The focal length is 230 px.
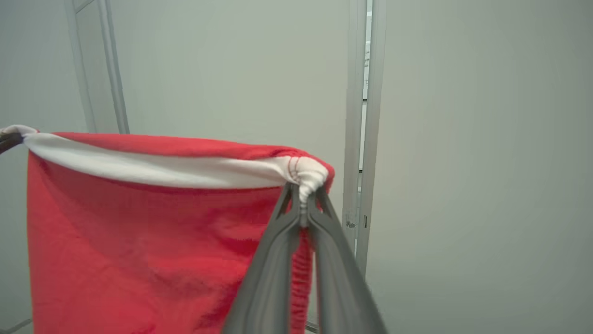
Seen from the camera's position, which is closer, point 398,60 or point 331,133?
point 398,60

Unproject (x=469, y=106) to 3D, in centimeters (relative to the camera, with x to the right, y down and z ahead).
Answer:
(30.4, -10.8, 39.6)

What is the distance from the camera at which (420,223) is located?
484 mm

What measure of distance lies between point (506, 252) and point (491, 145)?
212mm

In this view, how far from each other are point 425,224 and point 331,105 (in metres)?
0.323

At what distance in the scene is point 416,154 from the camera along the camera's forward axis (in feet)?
1.489

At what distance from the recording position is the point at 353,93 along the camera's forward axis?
0.485 meters

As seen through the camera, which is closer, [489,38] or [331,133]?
[489,38]

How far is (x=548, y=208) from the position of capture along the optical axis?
1.230 feet

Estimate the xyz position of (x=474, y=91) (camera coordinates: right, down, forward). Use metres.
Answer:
(0.307, -0.133, 0.388)

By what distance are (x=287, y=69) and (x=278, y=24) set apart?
0.101 meters

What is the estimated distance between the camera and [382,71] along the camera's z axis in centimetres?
44.8

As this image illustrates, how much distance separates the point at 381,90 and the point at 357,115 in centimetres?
6.8

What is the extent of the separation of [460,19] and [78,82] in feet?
4.235

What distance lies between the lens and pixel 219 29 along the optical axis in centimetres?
58.4

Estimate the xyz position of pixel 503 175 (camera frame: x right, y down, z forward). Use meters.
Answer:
(0.369, 0.013, 0.399)

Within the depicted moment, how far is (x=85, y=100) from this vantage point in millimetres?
910

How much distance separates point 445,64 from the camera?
39.9 centimetres

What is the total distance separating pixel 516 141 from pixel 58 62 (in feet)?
4.908

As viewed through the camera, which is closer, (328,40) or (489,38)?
(489,38)

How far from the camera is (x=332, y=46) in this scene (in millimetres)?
480
